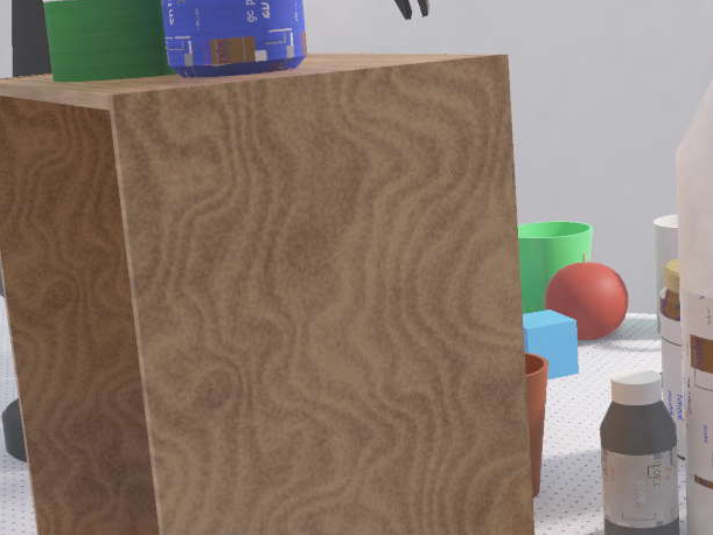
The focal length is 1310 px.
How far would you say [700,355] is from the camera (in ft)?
2.44

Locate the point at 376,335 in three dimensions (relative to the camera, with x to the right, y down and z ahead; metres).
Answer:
(0.009, 0.031, 0.596)

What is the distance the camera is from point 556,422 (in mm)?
1015

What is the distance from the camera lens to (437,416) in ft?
2.03

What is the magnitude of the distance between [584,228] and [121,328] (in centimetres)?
65.1

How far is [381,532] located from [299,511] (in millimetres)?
45

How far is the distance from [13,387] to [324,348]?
28.72 inches

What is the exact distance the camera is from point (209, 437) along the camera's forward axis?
565 mm

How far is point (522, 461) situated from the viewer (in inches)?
25.40

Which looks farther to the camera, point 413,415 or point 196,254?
point 413,415

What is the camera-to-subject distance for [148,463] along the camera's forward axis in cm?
82.3

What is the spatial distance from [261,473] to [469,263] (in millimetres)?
137

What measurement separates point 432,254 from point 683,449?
1.239 feet

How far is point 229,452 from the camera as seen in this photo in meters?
0.57

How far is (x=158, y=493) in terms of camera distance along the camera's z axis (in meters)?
0.56

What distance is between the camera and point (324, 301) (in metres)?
0.58

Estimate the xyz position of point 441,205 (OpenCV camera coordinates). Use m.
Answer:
(0.039, -0.029, 0.602)

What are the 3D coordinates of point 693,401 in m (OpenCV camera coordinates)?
(0.196, 0.078, 0.757)

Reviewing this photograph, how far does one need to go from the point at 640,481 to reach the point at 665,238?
480mm
